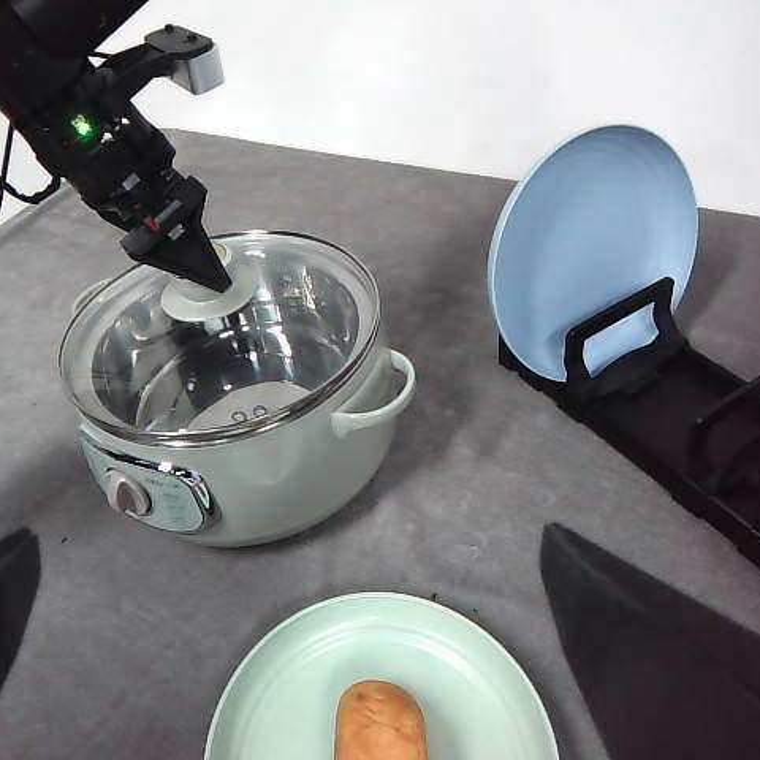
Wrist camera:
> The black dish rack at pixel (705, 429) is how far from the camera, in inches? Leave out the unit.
19.0
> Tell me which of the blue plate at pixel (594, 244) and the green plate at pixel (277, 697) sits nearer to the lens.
green plate
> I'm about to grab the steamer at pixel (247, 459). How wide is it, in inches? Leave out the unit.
8.9
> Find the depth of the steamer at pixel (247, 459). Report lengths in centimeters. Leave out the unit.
46.2
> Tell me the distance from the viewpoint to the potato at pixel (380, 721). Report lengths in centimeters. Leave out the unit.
39.6
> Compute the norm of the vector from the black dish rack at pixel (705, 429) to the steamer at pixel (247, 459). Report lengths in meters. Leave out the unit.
0.307
